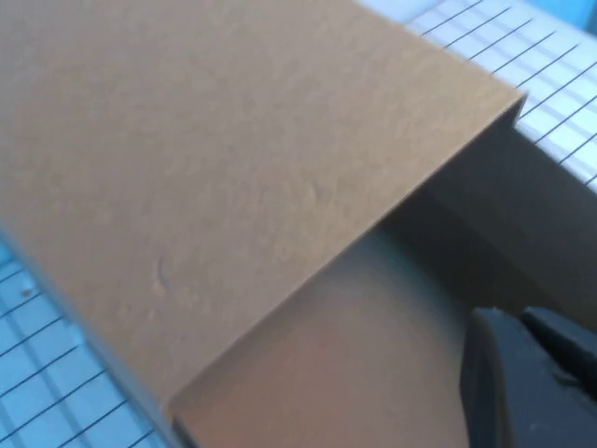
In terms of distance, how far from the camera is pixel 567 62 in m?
0.733

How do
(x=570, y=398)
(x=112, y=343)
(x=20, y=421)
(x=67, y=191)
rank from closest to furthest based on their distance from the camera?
(x=570, y=398) → (x=112, y=343) → (x=67, y=191) → (x=20, y=421)

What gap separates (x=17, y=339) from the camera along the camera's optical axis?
49.8cm

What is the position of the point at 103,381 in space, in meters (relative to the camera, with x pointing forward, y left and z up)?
(0.474, 0.158, -0.125)

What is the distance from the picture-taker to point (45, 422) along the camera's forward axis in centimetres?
45.6

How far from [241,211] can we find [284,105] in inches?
3.44

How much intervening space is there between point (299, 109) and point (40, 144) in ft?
0.511

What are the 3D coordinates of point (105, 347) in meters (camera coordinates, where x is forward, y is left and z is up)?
(0.265, 0.087, -0.054)

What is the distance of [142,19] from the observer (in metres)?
0.403

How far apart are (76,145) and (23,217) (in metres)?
0.055

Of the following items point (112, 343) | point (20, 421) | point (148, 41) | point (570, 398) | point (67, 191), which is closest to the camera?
point (570, 398)

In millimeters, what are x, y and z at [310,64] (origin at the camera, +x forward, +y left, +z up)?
(372, -12, 109)

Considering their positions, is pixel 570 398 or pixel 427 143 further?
pixel 427 143

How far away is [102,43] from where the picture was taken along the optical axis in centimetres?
38.9

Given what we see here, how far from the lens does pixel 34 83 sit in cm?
36.9

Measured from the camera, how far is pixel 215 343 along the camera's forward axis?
0.849 feet

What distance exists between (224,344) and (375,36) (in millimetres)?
240

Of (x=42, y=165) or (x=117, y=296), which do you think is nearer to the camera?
(x=117, y=296)

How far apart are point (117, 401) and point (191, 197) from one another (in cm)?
24.0

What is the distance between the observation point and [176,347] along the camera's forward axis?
0.845 feet

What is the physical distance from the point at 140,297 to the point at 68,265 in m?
0.044

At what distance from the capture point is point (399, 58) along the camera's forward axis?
0.372 m

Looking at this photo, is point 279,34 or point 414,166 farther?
point 279,34
